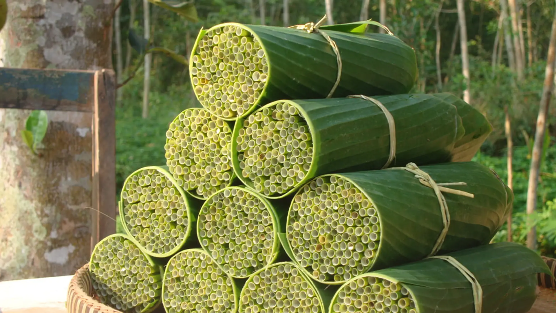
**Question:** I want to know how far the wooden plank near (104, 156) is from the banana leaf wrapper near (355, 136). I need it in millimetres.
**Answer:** 324

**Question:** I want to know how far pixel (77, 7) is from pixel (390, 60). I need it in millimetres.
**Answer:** 461

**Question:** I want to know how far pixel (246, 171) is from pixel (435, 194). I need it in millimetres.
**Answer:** 148

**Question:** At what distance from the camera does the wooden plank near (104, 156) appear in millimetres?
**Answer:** 889

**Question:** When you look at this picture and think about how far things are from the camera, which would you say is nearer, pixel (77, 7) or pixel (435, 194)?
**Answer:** pixel (435, 194)

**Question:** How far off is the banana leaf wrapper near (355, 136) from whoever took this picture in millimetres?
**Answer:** 670

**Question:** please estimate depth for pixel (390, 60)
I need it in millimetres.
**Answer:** 762

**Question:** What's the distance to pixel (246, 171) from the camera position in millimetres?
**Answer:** 679

